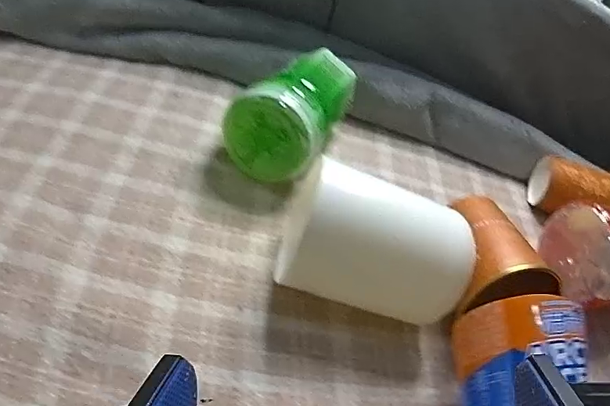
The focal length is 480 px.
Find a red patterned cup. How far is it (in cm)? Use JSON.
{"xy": [587, 186], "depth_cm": 42.6}
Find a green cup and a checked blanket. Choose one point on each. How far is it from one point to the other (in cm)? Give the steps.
Green cup: at (286, 114), depth: about 29.0 cm
Checked blanket: at (12, 220), depth: about 21.7 cm
Offset in the image plane: about 16.0 cm
Depth offset = 29.0 - 21.7 = 7.3 cm
Total distance = sqrt(offset in the image plane^2 + depth offset^2) = sqrt(16.0^2 + 7.3^2) = 17.6 cm
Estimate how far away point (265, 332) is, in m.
0.25
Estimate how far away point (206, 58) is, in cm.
37.4
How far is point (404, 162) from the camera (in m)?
0.42
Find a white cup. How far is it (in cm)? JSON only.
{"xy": [377, 250], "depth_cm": 24.0}
